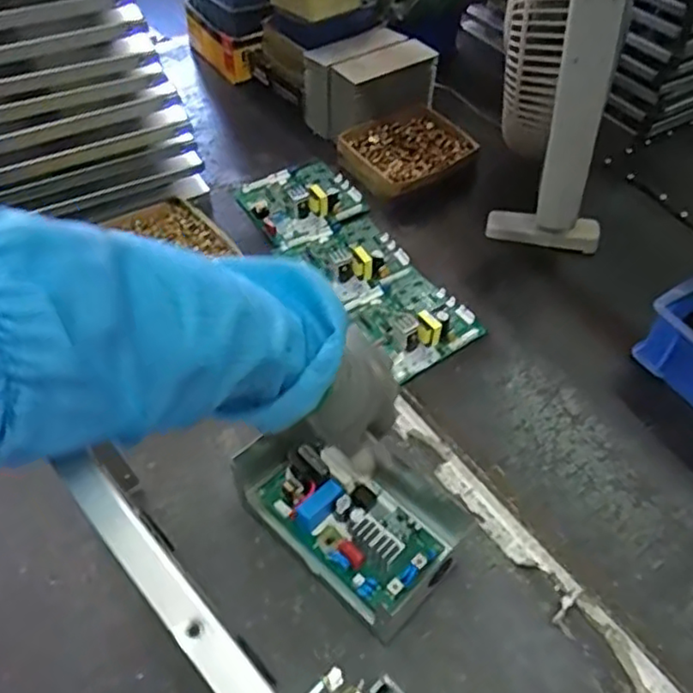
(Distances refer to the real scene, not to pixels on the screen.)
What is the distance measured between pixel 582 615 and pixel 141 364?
45.3cm

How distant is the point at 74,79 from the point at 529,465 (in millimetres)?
670

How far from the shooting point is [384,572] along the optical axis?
1.759 ft

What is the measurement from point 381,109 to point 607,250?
39.9cm

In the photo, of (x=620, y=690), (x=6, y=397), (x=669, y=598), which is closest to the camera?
(x=6, y=397)

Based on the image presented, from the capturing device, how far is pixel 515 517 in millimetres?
610

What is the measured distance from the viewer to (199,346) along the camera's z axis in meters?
0.33

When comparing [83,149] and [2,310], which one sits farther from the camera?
[83,149]

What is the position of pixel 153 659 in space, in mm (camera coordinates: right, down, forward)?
(-155, 251, 513)

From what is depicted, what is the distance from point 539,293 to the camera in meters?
0.83

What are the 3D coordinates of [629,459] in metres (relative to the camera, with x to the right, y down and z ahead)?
(0.292, 0.117, 0.661)

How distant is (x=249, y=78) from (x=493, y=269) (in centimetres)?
59.4

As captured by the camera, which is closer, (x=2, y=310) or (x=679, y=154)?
(x=2, y=310)

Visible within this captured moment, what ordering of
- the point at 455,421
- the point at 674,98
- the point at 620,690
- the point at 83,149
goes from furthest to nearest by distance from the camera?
the point at 674,98 → the point at 83,149 → the point at 455,421 → the point at 620,690

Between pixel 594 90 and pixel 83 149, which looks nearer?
pixel 594 90

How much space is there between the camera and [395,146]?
978mm

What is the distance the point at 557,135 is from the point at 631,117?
1.359ft

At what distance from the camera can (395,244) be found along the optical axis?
85.8cm

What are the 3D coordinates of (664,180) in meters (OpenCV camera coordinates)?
(0.505, -0.264, 1.017)

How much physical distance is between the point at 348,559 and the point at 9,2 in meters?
0.65

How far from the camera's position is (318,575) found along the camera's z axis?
0.55m

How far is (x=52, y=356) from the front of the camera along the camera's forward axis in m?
0.25

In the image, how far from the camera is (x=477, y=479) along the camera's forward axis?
0.64 metres
